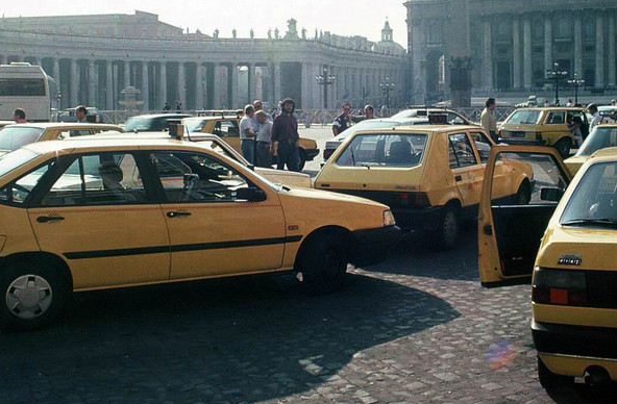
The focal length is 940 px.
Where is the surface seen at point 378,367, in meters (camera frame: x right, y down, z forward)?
(0.45, 1.06, 6.04)

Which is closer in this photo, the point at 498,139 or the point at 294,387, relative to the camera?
the point at 294,387

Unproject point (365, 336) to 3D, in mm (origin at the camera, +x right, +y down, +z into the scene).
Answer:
(414, 976, 6830)

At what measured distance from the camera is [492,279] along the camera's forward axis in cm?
659

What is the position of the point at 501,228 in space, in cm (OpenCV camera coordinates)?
(140, 19, 671)

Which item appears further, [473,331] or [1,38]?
[1,38]

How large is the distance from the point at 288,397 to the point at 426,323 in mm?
2093

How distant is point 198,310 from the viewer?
772 centimetres

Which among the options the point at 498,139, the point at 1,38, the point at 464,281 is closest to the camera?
the point at 464,281

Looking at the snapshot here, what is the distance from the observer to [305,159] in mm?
22074

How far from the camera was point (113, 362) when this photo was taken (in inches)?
245

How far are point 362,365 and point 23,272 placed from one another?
2.71 m

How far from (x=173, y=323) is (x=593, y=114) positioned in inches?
857

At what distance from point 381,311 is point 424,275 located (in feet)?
5.72

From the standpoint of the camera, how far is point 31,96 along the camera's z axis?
44134mm

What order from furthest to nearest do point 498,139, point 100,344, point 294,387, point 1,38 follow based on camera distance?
point 1,38 > point 498,139 > point 100,344 > point 294,387

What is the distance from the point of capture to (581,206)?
5357 millimetres

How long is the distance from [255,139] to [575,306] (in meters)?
14.6

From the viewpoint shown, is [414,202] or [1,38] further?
[1,38]

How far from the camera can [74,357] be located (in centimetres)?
636

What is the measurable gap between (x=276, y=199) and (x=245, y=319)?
1.15 meters

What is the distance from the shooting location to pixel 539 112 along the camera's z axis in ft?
85.9

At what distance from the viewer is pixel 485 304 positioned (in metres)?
7.92
